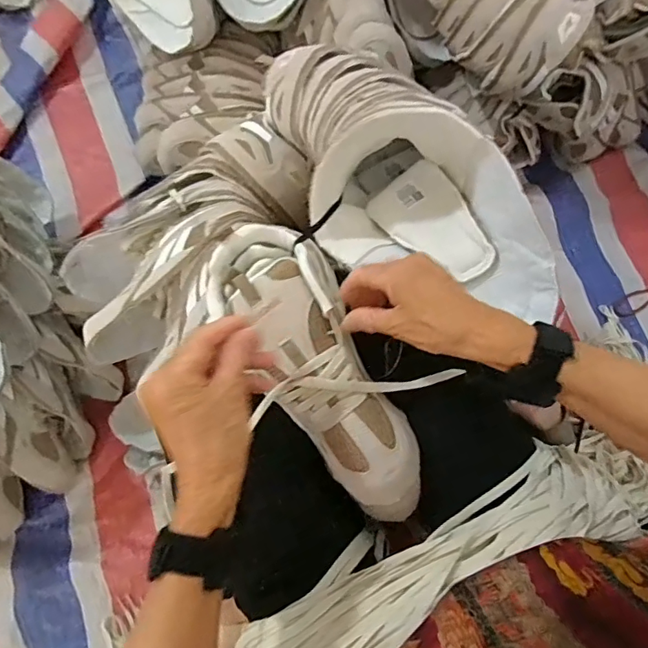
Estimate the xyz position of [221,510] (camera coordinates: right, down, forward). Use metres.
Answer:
(-0.060, 0.115, 0.309)

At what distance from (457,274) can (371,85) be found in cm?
23.8

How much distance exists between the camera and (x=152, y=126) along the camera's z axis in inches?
35.01

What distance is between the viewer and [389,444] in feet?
1.306

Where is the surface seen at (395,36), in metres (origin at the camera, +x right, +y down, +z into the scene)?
(0.109, -0.418, 0.761)

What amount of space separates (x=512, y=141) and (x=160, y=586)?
2.662 ft

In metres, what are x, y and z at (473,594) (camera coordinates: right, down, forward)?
(0.102, 0.183, 0.319)

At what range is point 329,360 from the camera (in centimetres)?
40.5

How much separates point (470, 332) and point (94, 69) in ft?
3.207

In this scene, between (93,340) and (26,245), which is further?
(26,245)

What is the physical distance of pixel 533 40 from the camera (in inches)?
25.05

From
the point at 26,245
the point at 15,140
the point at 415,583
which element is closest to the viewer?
the point at 415,583

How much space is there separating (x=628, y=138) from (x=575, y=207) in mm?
145

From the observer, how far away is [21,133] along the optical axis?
97.4 centimetres

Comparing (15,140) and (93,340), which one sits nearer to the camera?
(93,340)

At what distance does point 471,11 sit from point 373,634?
0.745m

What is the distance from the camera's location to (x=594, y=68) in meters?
0.699

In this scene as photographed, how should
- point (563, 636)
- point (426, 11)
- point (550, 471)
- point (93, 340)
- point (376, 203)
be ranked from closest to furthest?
point (563, 636), point (550, 471), point (376, 203), point (93, 340), point (426, 11)

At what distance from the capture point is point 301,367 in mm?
403

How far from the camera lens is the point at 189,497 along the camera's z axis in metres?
0.305

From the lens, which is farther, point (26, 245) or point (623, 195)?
point (623, 195)

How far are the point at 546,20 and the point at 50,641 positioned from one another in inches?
40.17

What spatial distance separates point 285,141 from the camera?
2.037ft
